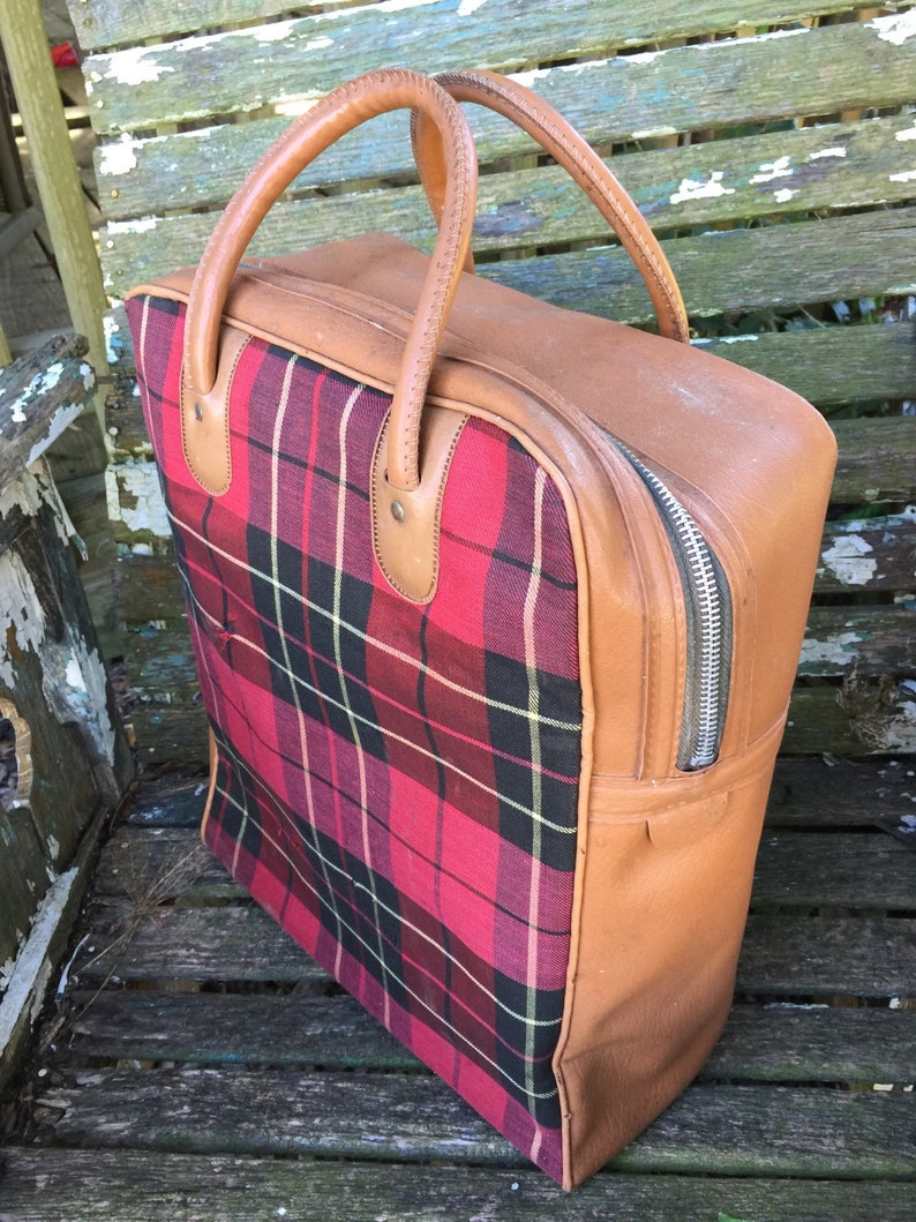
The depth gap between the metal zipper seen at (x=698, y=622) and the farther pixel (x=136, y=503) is 36 centimeters.
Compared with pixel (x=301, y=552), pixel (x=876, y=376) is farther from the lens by 19 centimeters.
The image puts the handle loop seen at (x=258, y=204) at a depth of 65 centimeters.
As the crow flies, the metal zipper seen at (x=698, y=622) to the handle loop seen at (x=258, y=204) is 26 centimeters.
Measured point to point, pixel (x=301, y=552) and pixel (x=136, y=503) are 31 centimeters apart.
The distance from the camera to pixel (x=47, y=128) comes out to 95 centimeters.
